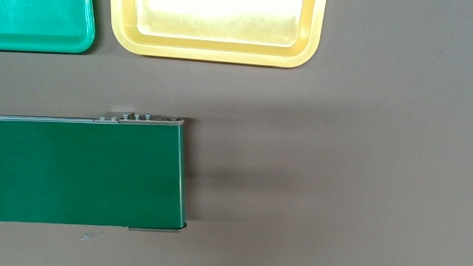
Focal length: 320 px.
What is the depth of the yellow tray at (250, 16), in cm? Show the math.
Actual size ≈ 26.5 cm
Edge pixels: (112, 17), (322, 17)
Size in the image = 322 − 112 = 210 px
Depth = focal length × actual size / size in the image = 320 × 26.5 / 210 = 40.4 cm
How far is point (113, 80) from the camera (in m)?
0.46
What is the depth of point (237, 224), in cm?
53.4
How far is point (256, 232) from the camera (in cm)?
53.8
